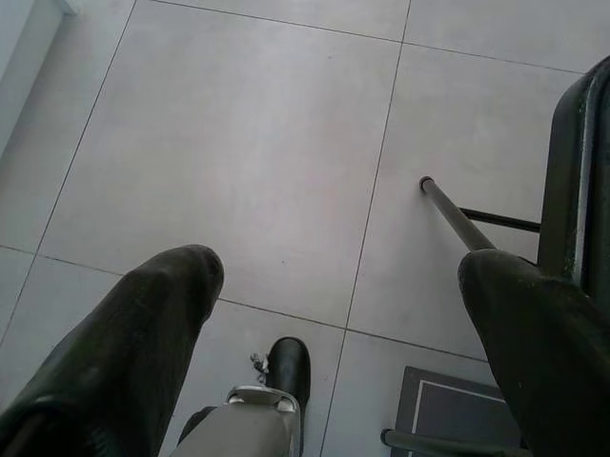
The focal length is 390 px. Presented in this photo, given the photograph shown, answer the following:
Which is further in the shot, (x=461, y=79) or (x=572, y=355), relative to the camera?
(x=461, y=79)

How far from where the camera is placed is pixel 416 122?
0.724m

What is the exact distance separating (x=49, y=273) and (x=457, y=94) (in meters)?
0.822

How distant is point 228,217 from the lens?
0.695 m

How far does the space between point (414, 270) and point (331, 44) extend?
18.66 inches

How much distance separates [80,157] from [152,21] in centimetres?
32.0

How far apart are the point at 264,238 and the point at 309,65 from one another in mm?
357

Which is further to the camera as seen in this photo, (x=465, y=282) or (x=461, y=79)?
(x=461, y=79)

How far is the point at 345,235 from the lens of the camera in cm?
68.2

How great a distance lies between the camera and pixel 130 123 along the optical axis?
744 mm

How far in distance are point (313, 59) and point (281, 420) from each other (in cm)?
66.7

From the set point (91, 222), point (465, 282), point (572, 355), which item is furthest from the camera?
point (91, 222)

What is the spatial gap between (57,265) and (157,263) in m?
0.731

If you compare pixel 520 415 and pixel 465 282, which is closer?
pixel 520 415

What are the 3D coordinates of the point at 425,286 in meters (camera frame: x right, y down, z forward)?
(0.207, 0.108, 0.662)

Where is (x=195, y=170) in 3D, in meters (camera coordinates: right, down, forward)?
(-0.205, -0.099, 0.717)

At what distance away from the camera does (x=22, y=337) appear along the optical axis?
0.659 metres

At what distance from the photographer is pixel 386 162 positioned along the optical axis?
0.708 metres

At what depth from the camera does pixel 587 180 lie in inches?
10.03

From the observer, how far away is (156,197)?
0.709 metres

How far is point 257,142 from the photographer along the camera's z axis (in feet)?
2.379

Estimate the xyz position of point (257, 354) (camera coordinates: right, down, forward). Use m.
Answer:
(-0.080, 0.220, 0.645)

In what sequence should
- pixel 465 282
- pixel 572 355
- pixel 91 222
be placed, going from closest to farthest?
1. pixel 572 355
2. pixel 465 282
3. pixel 91 222
